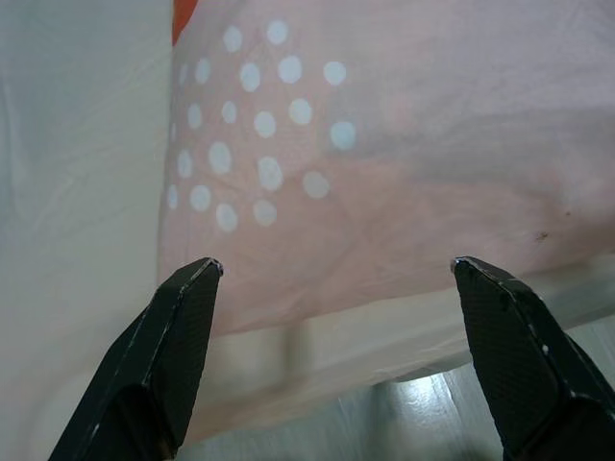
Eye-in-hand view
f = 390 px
A string stretched from the surface at 534,422 to the surface at 273,279 would measure 170 millimeters.
Between the surface at 282,330 and the surface at 79,171, the one that lies farther from the camera is the surface at 79,171.
The depth of the surface at 273,279 is 228 millimeters.
The distance from the surface at 62,108 to the surface at 282,330 is 303 millimeters.
Measured from the camera, the surface at 534,422 is 70 millimeters away.
